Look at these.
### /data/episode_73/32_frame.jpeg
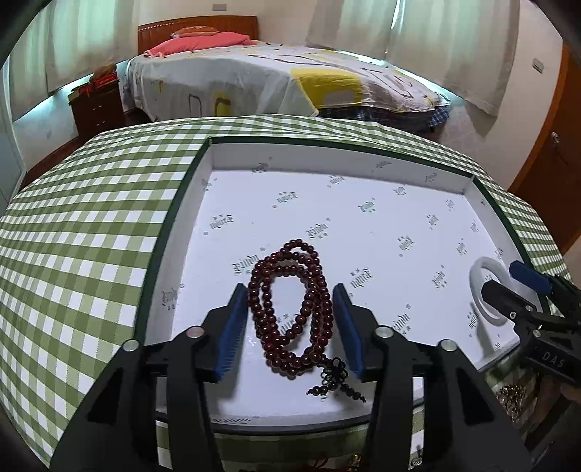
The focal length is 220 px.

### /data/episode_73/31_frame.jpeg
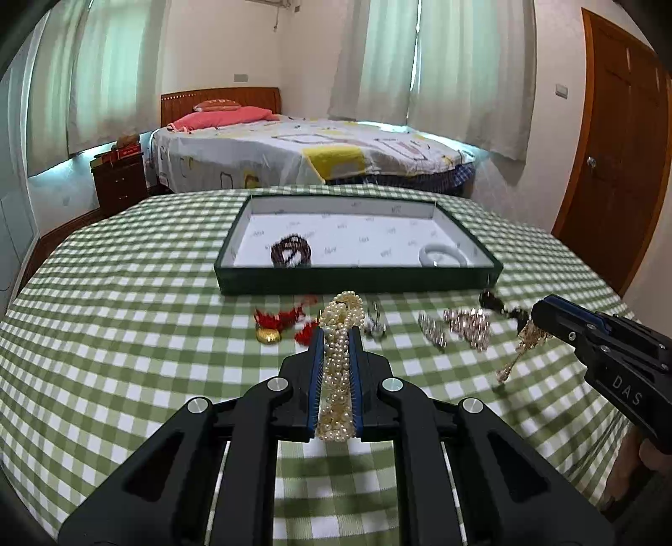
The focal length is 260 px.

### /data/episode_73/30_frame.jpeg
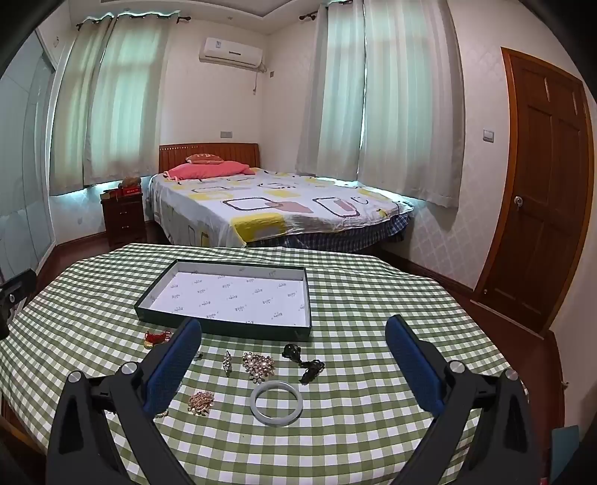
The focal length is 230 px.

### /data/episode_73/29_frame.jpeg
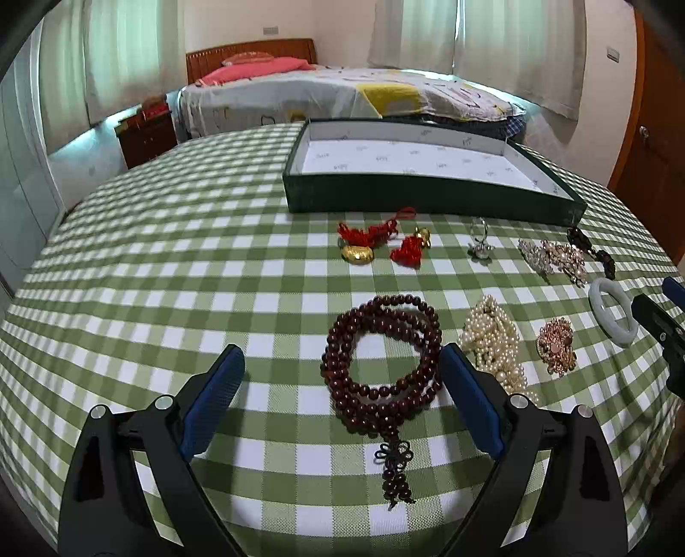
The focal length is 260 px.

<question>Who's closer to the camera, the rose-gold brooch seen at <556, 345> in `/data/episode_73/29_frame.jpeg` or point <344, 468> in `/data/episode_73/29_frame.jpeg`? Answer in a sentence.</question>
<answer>Measured from the camera, the closer of the rose-gold brooch seen at <556, 345> in `/data/episode_73/29_frame.jpeg` and point <344, 468> in `/data/episode_73/29_frame.jpeg` is point <344, 468> in `/data/episode_73/29_frame.jpeg`.</answer>
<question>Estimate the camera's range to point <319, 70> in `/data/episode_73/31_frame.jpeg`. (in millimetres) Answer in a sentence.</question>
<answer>In camera coordinates, point <319, 70> in `/data/episode_73/31_frame.jpeg` has a depth of 1984 mm.</answer>
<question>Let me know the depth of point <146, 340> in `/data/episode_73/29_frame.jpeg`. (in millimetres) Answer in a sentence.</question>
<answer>Point <146, 340> in `/data/episode_73/29_frame.jpeg` has a depth from the camera of 128 mm.</answer>
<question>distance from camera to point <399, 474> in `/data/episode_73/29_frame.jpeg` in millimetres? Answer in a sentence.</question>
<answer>Point <399, 474> in `/data/episode_73/29_frame.jpeg` is at a depth of 86 mm.</answer>
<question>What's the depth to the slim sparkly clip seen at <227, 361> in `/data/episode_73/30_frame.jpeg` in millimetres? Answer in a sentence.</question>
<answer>Along the camera's viewing axis, the slim sparkly clip seen at <227, 361> in `/data/episode_73/30_frame.jpeg` is 312 mm out.</answer>
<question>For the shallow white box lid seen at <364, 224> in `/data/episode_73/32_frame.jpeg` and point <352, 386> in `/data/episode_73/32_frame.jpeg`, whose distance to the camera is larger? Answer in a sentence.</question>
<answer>Looking at the shallow white box lid seen at <364, 224> in `/data/episode_73/32_frame.jpeg` and point <352, 386> in `/data/episode_73/32_frame.jpeg`, the one further back is the shallow white box lid seen at <364, 224> in `/data/episode_73/32_frame.jpeg`.</answer>
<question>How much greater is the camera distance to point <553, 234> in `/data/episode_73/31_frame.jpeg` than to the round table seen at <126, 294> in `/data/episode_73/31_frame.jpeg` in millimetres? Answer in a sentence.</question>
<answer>Point <553, 234> in `/data/episode_73/31_frame.jpeg` is farther from the camera than the round table seen at <126, 294> in `/data/episode_73/31_frame.jpeg` by 1060 mm.</answer>
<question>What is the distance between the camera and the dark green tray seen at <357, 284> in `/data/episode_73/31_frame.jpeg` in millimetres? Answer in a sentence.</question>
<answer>In camera coordinates, the dark green tray seen at <357, 284> in `/data/episode_73/31_frame.jpeg` has a depth of 260 mm.</answer>
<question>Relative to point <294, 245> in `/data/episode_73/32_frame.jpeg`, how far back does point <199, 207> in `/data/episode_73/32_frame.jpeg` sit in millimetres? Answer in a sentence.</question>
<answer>The offset in depth of point <199, 207> in `/data/episode_73/32_frame.jpeg` relative to point <294, 245> in `/data/episode_73/32_frame.jpeg` is 24 mm.</answer>
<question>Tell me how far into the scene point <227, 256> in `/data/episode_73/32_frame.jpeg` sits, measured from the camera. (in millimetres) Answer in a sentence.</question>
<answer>Looking through the camera, point <227, 256> in `/data/episode_73/32_frame.jpeg` is about 146 mm away.</answer>
